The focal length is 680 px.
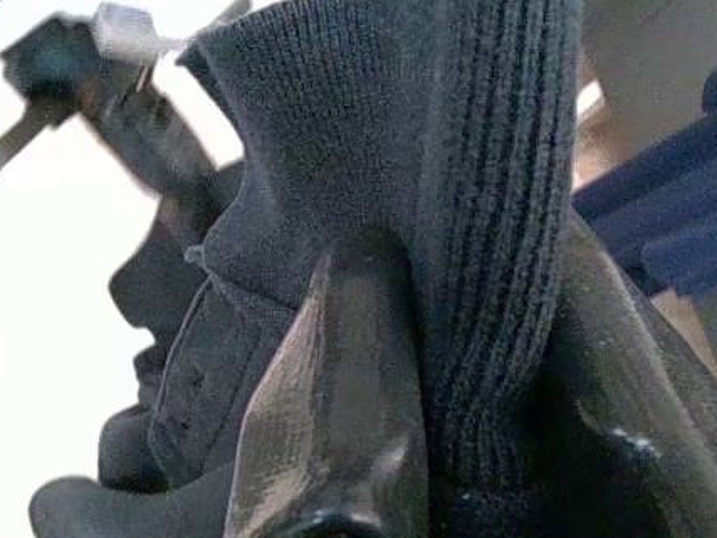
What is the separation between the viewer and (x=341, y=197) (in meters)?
0.110

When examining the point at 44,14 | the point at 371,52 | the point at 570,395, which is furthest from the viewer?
the point at 44,14

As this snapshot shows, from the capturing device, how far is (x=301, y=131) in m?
0.109

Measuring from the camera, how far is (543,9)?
2.28 inches

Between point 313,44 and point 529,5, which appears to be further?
point 313,44

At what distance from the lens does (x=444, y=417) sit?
61mm

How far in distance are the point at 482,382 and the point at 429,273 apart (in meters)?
0.011

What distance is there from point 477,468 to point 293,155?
67 mm

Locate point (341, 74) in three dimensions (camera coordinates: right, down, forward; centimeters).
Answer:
(-0.2, -2.8, 10.0)

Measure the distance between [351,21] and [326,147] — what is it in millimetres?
20

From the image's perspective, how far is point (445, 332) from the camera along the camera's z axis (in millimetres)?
60

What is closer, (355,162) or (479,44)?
(479,44)

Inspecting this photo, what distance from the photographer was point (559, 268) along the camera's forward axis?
0.198 ft

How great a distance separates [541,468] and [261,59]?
7.5 cm

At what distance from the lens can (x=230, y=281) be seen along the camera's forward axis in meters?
0.149

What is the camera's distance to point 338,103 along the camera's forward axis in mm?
103

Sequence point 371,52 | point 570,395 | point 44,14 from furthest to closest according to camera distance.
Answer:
1. point 44,14
2. point 371,52
3. point 570,395

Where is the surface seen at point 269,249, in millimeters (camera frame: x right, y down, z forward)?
(-17, -4, 135)

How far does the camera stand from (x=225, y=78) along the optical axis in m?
0.110

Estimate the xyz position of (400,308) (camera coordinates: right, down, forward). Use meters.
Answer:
(0.004, 0.004, 0.063)

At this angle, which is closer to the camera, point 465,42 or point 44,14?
point 465,42
